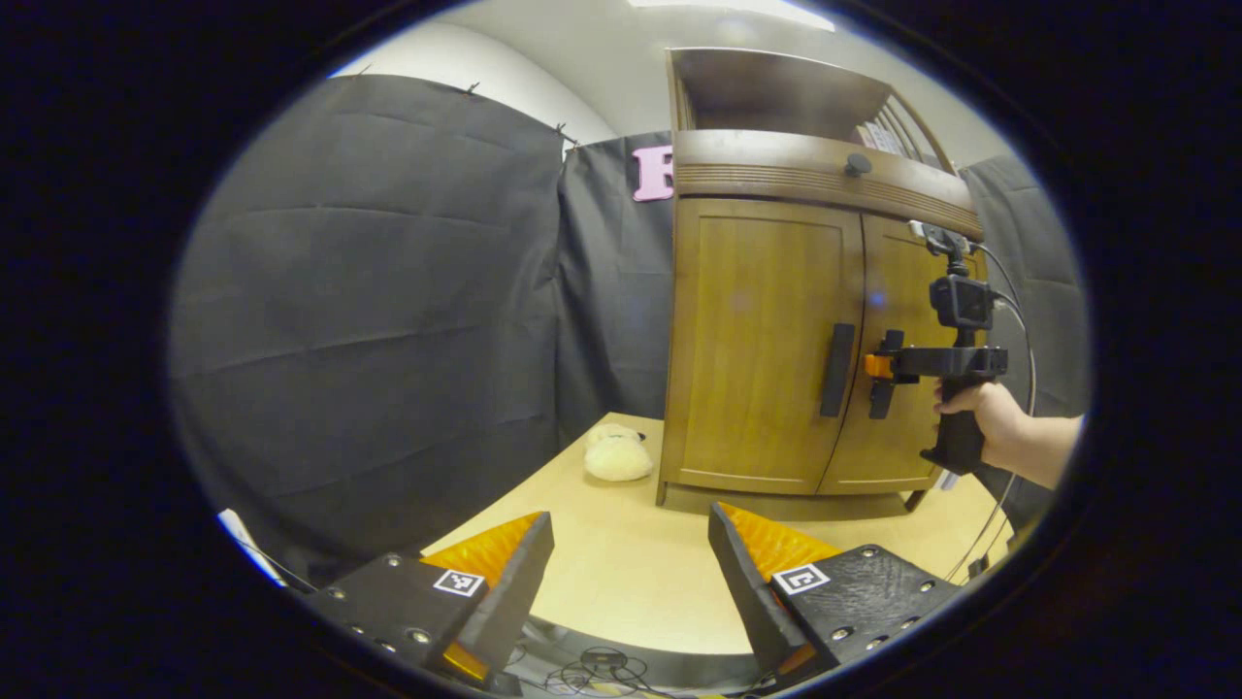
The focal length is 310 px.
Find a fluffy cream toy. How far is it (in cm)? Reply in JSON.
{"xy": [618, 458], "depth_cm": 71.2}
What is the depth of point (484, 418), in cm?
112.5
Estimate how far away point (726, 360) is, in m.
0.503
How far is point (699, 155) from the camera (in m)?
0.437
